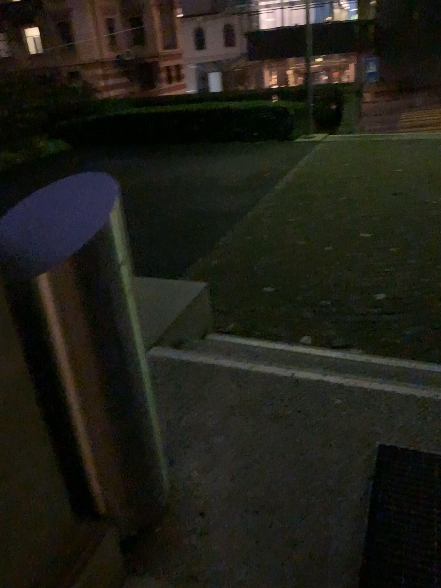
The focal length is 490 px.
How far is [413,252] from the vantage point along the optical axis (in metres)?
4.38

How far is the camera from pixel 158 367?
2.35 metres

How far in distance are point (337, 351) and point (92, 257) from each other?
6.37ft

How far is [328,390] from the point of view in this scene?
6.76 ft

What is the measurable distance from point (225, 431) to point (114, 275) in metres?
0.95

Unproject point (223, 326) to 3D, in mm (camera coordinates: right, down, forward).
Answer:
(23, 266, 3371)

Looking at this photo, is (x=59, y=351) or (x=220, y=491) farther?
(x=220, y=491)

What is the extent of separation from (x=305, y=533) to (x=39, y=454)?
0.83 metres

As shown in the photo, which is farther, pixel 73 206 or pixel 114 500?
pixel 114 500

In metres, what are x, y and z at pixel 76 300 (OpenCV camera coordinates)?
(-0.33, 0.03, 1.12)

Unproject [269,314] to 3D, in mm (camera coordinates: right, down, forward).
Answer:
(355, 195, 3531)

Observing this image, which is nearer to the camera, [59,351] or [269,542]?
[59,351]

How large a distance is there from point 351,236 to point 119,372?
3957 mm

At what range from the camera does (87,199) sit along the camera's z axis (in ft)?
4.06

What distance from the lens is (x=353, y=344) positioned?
305 cm

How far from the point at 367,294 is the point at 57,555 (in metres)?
3.02

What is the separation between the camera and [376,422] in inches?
73.2

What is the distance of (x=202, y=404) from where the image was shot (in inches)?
80.9

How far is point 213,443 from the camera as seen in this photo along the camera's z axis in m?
1.84

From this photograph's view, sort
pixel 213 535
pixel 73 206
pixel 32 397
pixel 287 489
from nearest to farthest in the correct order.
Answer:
pixel 32 397 < pixel 73 206 < pixel 213 535 < pixel 287 489

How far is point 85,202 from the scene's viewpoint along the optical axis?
1.23m

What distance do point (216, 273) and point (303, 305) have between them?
97 cm

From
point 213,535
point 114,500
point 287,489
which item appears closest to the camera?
point 114,500
